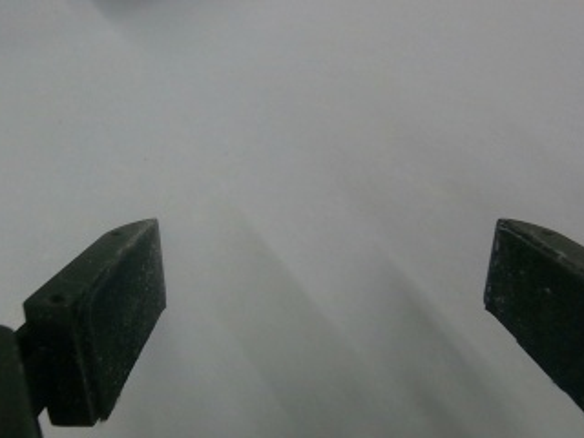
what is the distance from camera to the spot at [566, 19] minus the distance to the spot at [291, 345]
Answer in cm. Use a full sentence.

Seen from the camera, the spot at [566, 19] lies further off than the spot at [291, 345] by about 6.3 centimetres.

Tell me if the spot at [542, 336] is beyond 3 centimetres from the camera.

Yes.

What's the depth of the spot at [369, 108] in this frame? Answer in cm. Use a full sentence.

Along the camera's viewing axis, the spot at [369, 108] is 16.0 centimetres out.

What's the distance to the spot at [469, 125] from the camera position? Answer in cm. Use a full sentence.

Looking through the camera, the spot at [469, 125] is about 15.6 centimetres away.

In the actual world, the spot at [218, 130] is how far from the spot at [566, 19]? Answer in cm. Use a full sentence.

The direct distance between the spot at [218, 130] and the spot at [566, 19] works out to 17.0 centimetres.

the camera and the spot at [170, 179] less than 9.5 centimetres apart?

No.

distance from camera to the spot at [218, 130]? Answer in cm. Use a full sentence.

The distance from the camera to the spot at [218, 130] is 15.6 centimetres.

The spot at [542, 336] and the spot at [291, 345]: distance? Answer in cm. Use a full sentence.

The real-world distance between the spot at [542, 336] and the spot at [291, 345] is approximately 6.7 centimetres.

